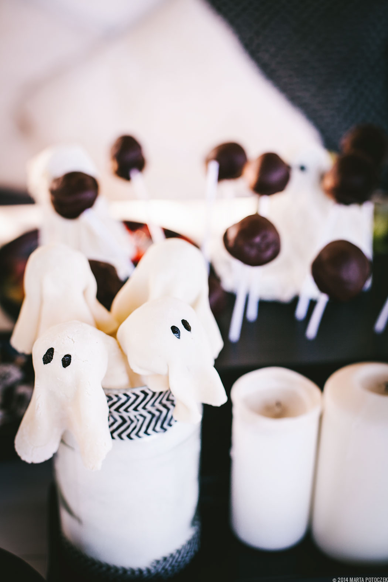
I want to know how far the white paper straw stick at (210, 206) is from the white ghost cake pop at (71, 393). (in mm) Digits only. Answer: 200
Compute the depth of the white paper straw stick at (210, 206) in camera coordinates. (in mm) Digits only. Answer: 455
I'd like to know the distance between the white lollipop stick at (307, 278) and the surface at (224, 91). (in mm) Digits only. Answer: 260
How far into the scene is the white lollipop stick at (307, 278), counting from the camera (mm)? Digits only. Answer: 460
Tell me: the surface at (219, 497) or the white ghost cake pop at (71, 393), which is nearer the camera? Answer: white ghost cake pop at (71, 393)
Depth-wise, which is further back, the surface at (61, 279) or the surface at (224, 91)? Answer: surface at (224, 91)
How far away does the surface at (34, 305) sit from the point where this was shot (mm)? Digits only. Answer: 350
